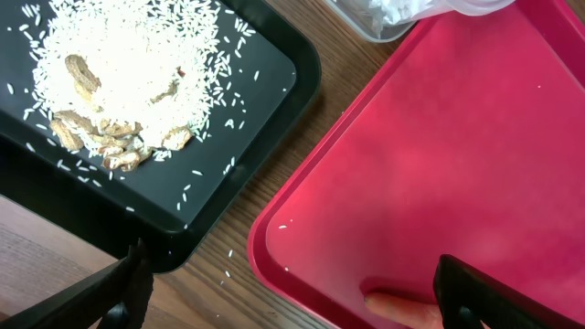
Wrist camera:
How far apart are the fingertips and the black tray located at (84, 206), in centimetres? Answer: Around 18.7 cm.
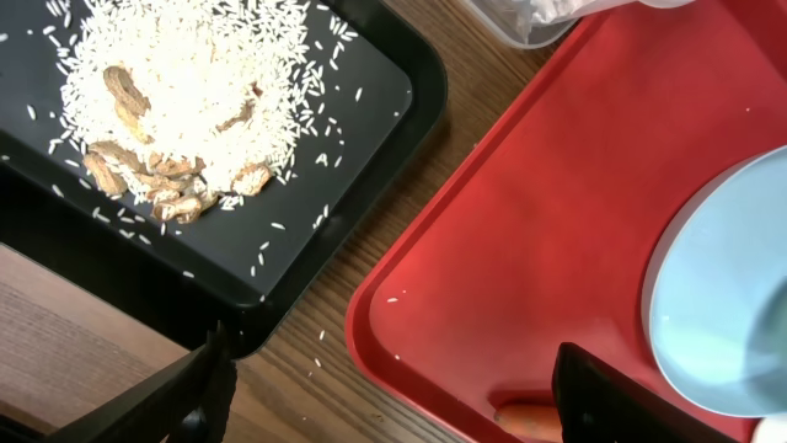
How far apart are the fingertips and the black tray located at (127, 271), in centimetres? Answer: Around 18.1 cm.
